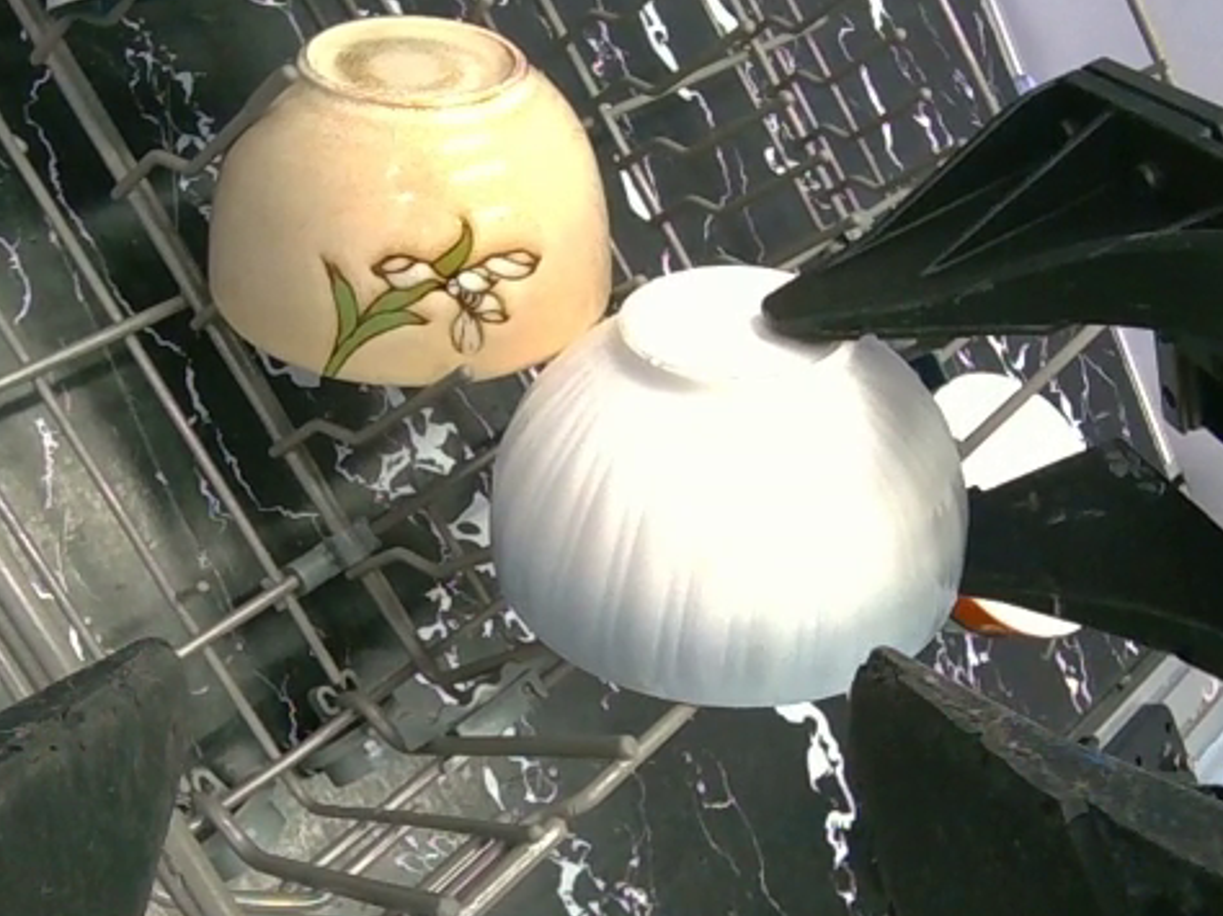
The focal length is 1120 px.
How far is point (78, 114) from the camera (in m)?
0.323
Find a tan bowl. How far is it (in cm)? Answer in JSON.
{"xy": [411, 243], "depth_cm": 27.0}
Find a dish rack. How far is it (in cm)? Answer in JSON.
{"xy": [783, 109], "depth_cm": 55.6}
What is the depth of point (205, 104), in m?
0.384
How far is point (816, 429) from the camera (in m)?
0.232
